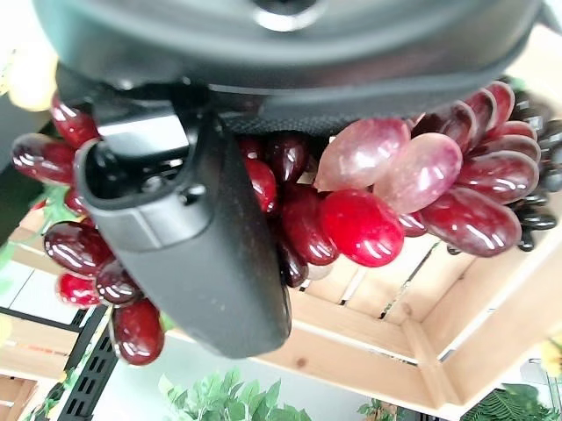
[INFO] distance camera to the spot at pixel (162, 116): 0.051 m.
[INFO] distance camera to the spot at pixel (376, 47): 0.045 m.
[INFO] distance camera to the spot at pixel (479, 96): 0.088 m.
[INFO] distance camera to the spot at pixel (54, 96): 0.092 m.
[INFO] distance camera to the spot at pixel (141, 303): 0.096 m.
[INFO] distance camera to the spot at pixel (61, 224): 0.093 m.
